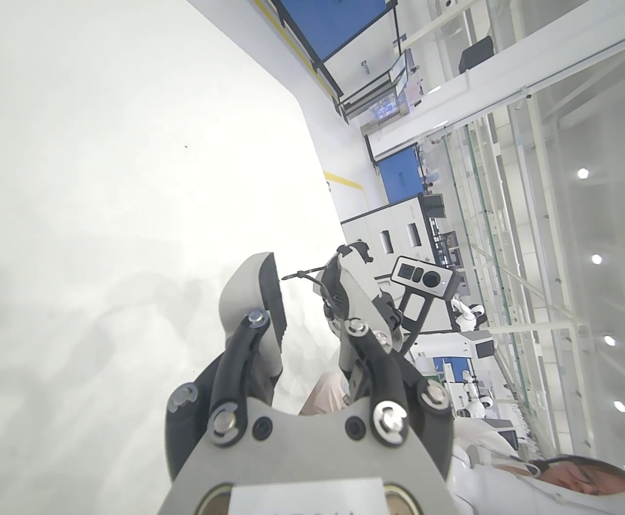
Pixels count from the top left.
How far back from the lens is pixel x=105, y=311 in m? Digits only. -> 0.16
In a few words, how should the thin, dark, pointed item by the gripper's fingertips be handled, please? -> Grip it gently, minding the tip
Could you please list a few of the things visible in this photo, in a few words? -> Gripper, white surface, person, ceiling lights
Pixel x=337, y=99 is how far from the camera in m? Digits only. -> 2.98
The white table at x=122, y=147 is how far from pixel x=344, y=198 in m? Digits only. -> 2.45
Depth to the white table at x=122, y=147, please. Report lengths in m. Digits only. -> 0.19
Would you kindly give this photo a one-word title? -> Robotics
